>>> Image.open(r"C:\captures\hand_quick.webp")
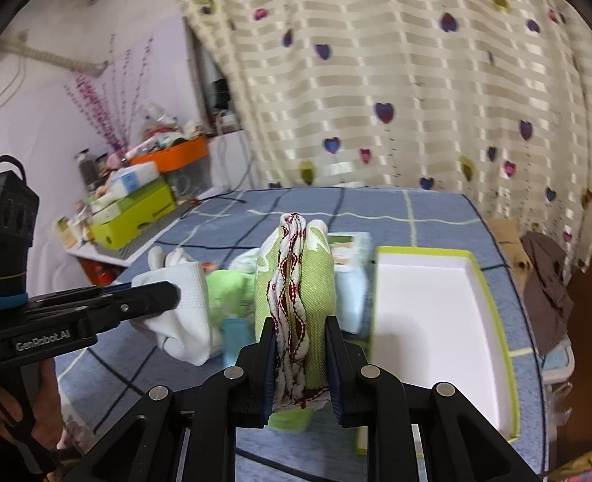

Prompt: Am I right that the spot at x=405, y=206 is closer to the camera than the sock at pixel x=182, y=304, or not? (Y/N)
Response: N

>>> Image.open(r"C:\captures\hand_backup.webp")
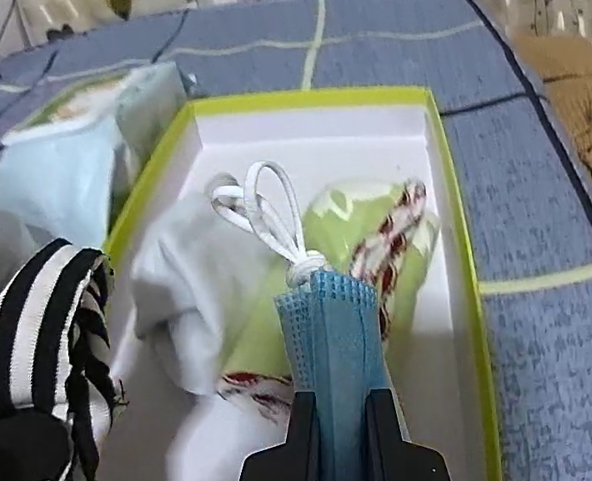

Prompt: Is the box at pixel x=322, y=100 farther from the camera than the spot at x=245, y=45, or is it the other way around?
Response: spot at x=245, y=45

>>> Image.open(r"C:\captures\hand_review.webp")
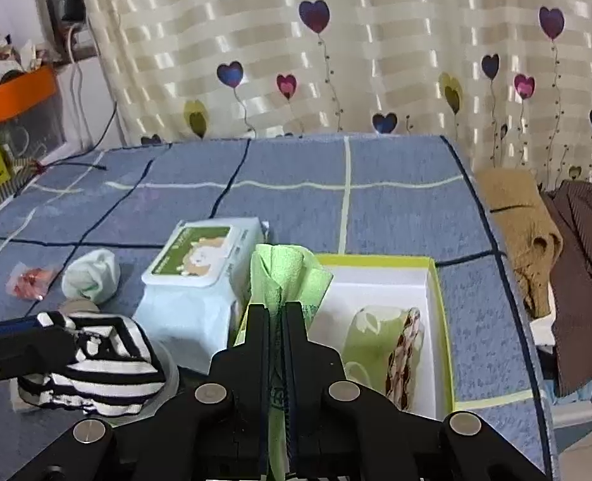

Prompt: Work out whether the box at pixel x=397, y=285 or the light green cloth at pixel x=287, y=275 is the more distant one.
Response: box

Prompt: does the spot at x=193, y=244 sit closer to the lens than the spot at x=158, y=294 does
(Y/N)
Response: N

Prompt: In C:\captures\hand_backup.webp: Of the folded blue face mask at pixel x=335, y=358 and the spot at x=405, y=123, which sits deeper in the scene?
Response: spot at x=405, y=123

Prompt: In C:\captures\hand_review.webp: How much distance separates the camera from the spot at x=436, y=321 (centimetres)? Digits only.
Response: 29.7

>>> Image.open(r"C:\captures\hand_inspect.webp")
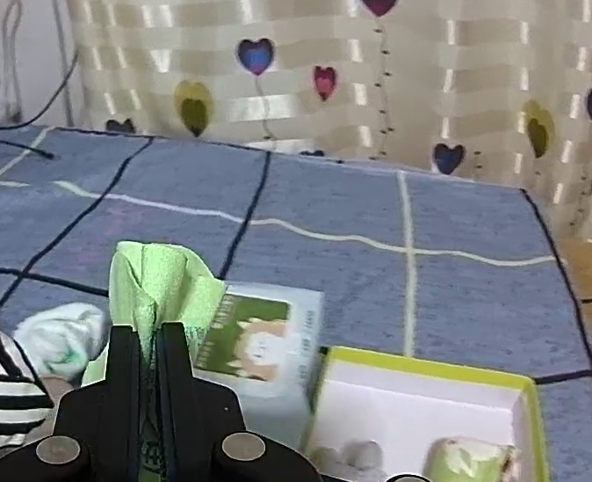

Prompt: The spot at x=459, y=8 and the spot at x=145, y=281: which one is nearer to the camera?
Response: spot at x=145, y=281

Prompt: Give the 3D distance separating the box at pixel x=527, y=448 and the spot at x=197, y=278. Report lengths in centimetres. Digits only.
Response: 28.9

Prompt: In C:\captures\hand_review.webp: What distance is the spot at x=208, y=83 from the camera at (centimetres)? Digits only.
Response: 64.0

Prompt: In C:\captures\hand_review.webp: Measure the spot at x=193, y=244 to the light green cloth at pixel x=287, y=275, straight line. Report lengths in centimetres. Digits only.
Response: 20.8

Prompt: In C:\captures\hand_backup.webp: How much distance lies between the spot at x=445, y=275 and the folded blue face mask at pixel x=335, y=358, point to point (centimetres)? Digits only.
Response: 12.7

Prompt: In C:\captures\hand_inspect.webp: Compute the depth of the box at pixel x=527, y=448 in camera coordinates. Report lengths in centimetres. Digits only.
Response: 32.2

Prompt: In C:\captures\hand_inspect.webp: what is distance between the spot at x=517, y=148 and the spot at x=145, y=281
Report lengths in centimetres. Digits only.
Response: 70.7

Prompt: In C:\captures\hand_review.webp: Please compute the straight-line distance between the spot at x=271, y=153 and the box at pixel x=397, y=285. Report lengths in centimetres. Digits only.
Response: 34.8

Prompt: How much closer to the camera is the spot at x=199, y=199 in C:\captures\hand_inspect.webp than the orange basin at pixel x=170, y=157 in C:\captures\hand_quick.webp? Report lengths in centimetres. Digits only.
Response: 13.7

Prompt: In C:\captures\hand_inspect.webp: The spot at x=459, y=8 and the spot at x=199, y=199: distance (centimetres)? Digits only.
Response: 39.3

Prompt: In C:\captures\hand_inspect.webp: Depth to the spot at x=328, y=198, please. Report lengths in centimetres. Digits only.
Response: 59.9

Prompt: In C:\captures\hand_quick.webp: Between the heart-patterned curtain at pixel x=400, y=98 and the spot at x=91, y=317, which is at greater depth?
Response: heart-patterned curtain at pixel x=400, y=98

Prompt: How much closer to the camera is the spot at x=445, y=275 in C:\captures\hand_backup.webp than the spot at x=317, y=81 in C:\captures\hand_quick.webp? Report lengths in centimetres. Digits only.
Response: 33.9

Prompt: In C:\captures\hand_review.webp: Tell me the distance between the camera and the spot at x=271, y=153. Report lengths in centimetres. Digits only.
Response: 61.8

